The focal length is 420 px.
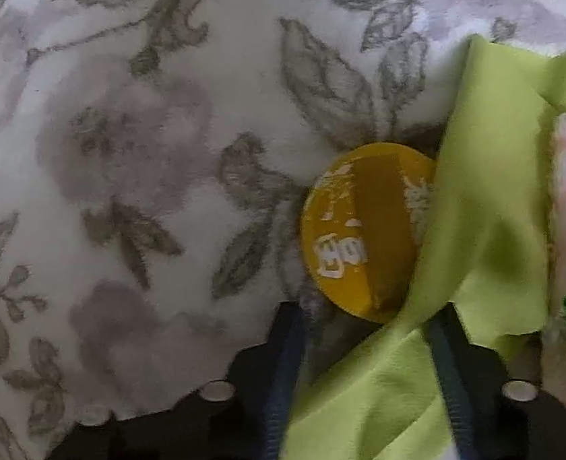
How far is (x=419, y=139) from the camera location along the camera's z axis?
0.426 ft

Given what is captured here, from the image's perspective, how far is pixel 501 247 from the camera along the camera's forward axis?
0.104 meters

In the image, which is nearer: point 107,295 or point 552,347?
point 552,347

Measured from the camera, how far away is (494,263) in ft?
0.345

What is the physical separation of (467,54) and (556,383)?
0.118m

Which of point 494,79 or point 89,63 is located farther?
point 89,63

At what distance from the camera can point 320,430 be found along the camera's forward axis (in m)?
0.108

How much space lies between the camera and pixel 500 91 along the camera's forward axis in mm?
118

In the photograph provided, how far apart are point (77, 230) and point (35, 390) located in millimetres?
65

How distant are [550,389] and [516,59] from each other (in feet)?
0.379

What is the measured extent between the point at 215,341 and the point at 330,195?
59 millimetres

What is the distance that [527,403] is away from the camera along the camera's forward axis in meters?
0.064

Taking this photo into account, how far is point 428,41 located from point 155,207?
0.113m

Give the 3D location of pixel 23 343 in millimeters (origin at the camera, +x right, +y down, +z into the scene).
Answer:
(-102, 43, 132)

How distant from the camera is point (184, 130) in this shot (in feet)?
0.444

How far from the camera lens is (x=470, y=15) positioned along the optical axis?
125mm

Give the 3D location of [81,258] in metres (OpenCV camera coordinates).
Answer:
(-0.072, 0.010, 0.133)

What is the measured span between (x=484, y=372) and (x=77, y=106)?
0.156 m

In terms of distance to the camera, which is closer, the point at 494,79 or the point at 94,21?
the point at 494,79

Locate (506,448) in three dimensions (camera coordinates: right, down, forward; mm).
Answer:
(38, 41, 59)

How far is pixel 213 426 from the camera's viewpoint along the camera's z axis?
0.238 feet
